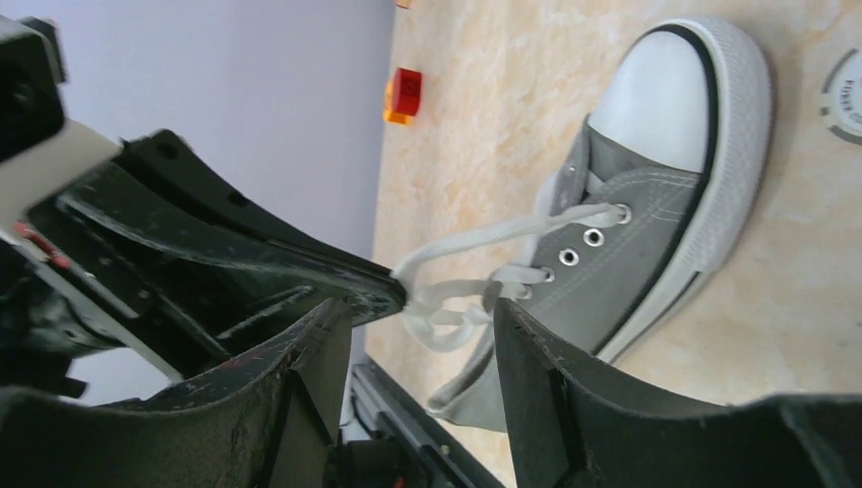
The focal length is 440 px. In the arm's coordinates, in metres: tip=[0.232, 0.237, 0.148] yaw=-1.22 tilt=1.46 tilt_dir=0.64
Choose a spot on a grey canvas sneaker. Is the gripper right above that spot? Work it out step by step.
Grey canvas sneaker: at (632, 228)
Going straight down, the gripper lands at: (707, 335)
Error right in the picture ≈ 0.007 m (as if seen from straight overhead; perspective puts the point's pixel left of the landing spot)
Error up in the picture ≈ 0.042 m
Picture right, in the arm's axes = (cos(yaw), sin(yaw)) = (cos(-1.22), sin(-1.22)) = (0.344, -0.939)
Picture up, in the arm's axes = (-sin(yaw), cos(yaw)) = (0.939, 0.344)
Move = error right × picture right + error up × picture up = 0.007 × (0.344, -0.939) + 0.042 × (0.939, 0.344) = (0.042, 0.008) m
New position = tip + move = (0.232, 0.237) + (0.042, 0.008) = (0.274, 0.245) m
Length of the move = √(0.042² + 0.008²) = 0.043 m
Lined up (within 0.02 m)? 0.043 ≥ 0.02, so no
